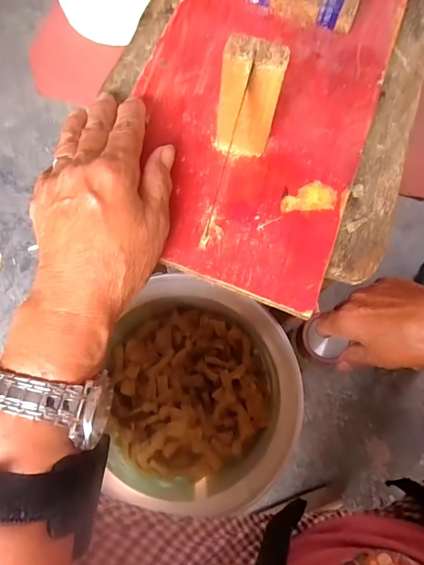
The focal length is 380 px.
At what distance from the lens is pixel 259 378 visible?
552mm

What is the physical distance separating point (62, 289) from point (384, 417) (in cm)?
62.3

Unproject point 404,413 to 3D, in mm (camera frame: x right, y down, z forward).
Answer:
(329, 224, 657)

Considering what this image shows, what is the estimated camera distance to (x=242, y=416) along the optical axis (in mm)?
529

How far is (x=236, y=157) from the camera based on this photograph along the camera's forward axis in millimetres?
265

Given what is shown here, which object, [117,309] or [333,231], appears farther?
[333,231]

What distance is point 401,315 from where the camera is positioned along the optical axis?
0.287 m

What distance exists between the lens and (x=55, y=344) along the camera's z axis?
7.62 inches

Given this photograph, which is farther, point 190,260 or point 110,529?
point 110,529

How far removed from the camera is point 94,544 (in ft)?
0.862

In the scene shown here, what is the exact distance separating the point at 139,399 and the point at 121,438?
5.7cm

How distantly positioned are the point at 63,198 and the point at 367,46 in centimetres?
25.5

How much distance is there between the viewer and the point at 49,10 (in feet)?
2.800

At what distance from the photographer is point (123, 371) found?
535 mm

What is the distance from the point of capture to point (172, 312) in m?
0.561

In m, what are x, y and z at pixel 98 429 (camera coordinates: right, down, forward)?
(-0.061, 0.079, 0.207)

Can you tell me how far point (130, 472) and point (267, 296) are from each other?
370mm

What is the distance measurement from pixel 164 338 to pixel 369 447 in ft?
1.275

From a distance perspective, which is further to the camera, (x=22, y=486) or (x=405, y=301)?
(x=405, y=301)

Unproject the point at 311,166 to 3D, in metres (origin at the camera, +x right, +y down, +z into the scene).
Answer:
(0.068, -0.080, 0.265)

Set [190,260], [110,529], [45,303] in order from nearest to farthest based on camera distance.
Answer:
[45,303], [190,260], [110,529]

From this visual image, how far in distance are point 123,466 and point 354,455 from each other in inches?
14.90

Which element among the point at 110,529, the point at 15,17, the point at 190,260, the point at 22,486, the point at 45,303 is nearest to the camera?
the point at 22,486
